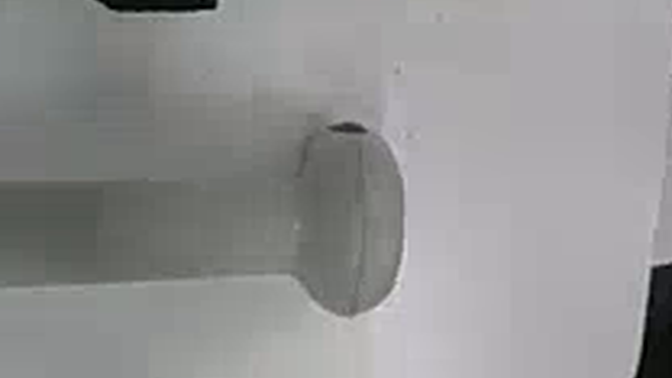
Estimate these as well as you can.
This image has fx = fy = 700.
<question>Camera-to-scanner at (127, 234) range? [mm]</question>
<answer>about 254 millimeters</answer>
<question>Estimate how far from the lens the point at (405, 172) is. [mm]</question>
<answer>about 328 millimeters</answer>
<question>Can you tell how far the point at (292, 17) is from the camera? [mm]</question>
<answer>about 288 millimeters</answer>
<question>How far off is the point at (292, 17) from the scanner at (127, 234)? [mm]</question>
<answer>about 104 millimeters</answer>
